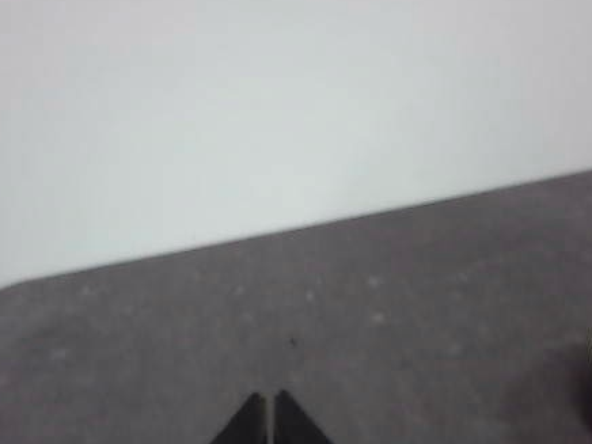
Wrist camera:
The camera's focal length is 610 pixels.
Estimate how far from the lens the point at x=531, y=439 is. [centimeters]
36.8 centimeters from the camera.
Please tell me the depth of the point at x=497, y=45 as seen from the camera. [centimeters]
Looks like 73.4 centimeters.
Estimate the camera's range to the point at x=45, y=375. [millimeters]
I'd estimate 519 millimeters.
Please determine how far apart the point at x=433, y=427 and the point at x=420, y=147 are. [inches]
Roughly 17.3 inches.
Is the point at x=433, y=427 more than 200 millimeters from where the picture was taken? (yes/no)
Yes
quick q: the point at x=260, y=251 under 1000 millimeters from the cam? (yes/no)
Yes
